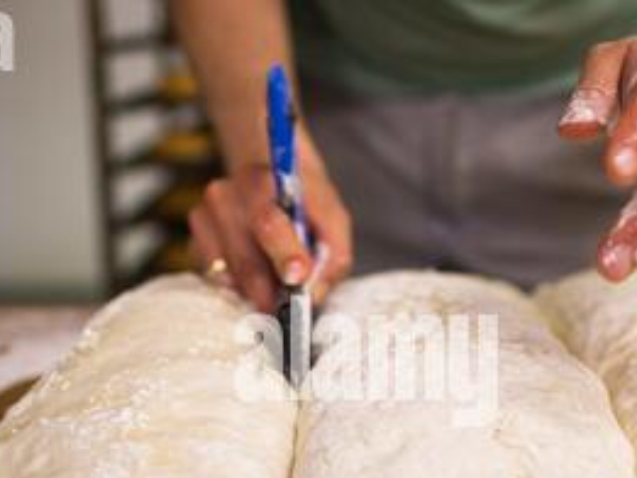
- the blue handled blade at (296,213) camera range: 1191 mm
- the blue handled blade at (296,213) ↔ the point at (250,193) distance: 92 mm
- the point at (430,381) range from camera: 1028 mm
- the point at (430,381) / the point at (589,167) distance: 645 mm
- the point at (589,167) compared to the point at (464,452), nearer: the point at (464,452)
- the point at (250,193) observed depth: 1271 mm
